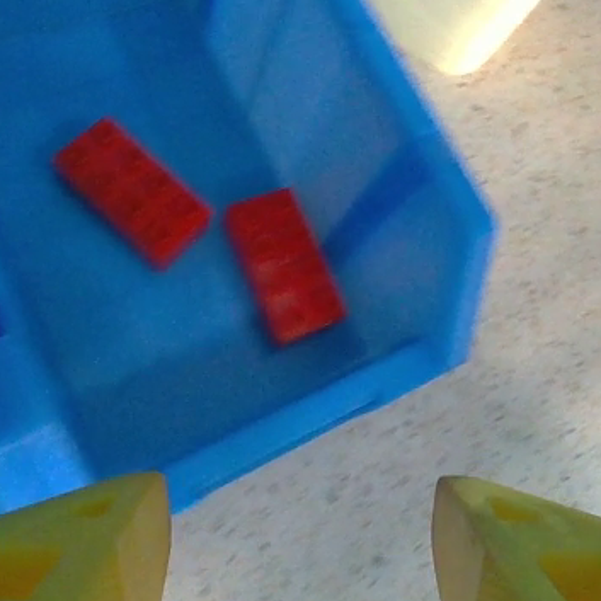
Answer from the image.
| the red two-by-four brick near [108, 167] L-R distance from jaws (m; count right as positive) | -0.082 |
